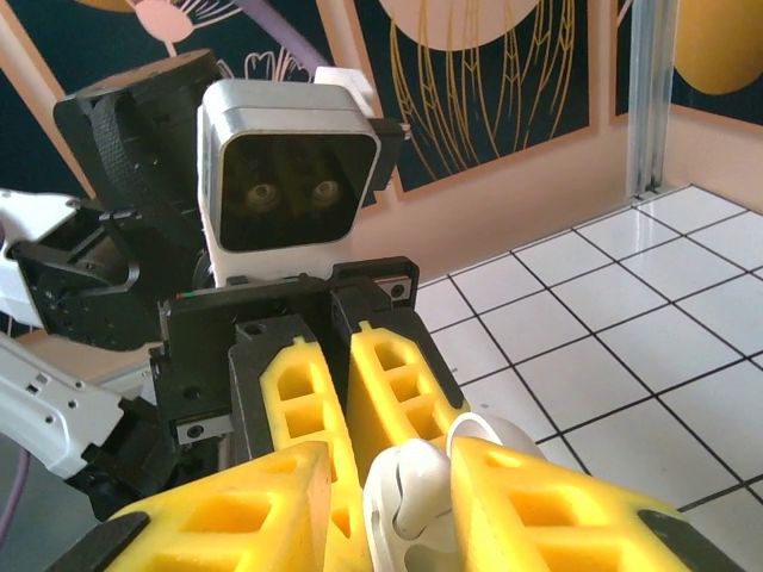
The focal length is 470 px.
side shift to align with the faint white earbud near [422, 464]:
0.006 m to the right
